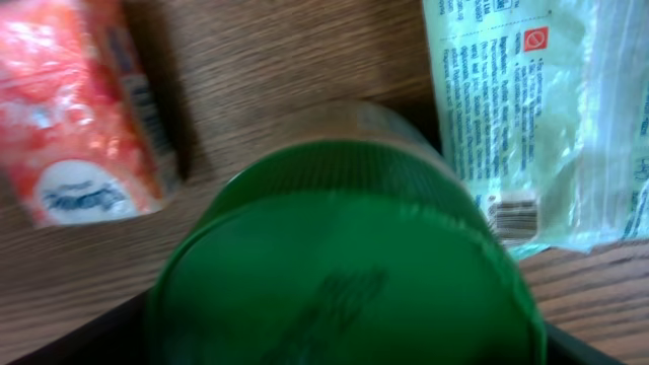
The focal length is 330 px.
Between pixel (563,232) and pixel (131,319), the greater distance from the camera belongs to pixel (563,232).
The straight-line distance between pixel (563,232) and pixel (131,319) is 12.1 cm.
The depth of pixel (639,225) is 9.5 cm.
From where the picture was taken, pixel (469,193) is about 10.5 cm away.
